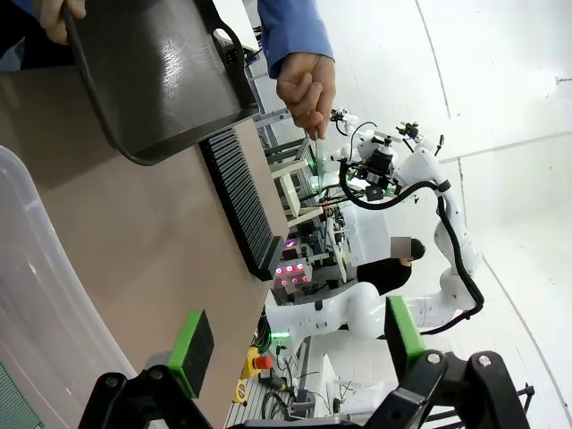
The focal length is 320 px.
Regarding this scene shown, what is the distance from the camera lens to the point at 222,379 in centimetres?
51.4

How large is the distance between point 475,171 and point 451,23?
215.2 centimetres

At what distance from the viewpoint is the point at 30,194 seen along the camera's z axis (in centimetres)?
16.5

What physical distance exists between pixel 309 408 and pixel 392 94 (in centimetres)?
388.0

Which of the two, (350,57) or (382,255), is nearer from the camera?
(382,255)

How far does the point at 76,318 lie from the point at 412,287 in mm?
4506

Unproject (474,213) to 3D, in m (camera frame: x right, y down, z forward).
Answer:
(2.951, -0.097, 4.496)

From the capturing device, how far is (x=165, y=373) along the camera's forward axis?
10.1 cm

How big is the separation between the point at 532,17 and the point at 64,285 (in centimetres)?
541.7

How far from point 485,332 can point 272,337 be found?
3.05 m

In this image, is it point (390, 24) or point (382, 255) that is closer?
point (382, 255)

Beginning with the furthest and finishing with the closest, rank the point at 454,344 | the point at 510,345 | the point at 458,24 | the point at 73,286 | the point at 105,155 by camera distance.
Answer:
the point at 458,24 > the point at 454,344 > the point at 510,345 > the point at 105,155 > the point at 73,286

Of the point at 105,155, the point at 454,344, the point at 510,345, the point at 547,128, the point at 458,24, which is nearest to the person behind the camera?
the point at 105,155

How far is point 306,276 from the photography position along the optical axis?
3.03 meters

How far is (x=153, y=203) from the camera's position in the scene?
461 millimetres

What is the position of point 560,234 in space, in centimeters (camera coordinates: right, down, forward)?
(419.3, 23.2, 366.2)

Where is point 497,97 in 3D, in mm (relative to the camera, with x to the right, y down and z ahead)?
(2970, -1704, 3647)

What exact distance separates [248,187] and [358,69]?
11.969 feet

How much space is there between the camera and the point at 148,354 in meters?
0.37

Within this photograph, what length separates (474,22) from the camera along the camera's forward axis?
126.75 inches

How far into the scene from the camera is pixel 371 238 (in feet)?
9.11

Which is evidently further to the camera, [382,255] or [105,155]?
[382,255]

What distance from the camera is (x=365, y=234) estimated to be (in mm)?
2792
